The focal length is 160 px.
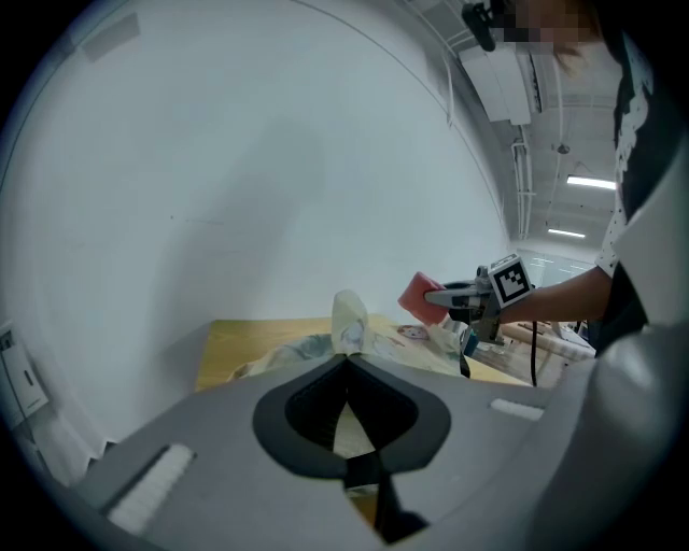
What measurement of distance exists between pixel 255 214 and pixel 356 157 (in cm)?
39.0

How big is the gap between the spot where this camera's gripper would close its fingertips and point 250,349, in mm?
284

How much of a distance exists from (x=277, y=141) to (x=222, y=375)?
1.806 ft

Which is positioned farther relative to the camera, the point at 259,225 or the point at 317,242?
the point at 317,242

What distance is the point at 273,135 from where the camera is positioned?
0.34 m

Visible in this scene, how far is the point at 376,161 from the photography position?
21.20 inches

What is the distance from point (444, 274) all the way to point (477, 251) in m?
0.88

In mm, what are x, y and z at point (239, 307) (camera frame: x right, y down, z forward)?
(-283, 87, 385)

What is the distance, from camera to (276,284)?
0.43 meters

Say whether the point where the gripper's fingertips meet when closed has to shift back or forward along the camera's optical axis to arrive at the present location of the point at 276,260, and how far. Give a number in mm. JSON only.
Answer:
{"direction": "forward", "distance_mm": 311}

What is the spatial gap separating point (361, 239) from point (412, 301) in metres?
0.31

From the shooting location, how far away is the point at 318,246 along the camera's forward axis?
48.2cm

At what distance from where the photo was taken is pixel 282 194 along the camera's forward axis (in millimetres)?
395

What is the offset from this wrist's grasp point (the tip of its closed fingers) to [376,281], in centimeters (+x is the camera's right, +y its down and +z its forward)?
(11.7, -2.6, 53.5)

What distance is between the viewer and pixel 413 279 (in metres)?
0.32

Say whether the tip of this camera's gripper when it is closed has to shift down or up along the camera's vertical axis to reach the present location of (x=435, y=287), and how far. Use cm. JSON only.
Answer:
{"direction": "up", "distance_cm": 2.7}

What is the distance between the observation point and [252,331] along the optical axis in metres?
0.35

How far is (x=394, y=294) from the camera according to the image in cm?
72.9

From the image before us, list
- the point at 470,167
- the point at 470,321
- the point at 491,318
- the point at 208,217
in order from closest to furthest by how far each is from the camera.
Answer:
1. the point at 491,318
2. the point at 470,321
3. the point at 208,217
4. the point at 470,167

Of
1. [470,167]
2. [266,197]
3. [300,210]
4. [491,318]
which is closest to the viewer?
[491,318]

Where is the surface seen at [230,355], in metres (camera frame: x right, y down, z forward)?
(-0.217, 0.154, 0.252)

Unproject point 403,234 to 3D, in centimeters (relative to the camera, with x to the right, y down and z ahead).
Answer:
(25.7, -18.1, 68.6)

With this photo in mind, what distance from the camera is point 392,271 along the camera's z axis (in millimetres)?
689

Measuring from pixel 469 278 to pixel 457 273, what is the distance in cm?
44.1

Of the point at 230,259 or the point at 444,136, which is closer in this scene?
the point at 230,259

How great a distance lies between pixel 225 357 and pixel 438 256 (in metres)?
1.08
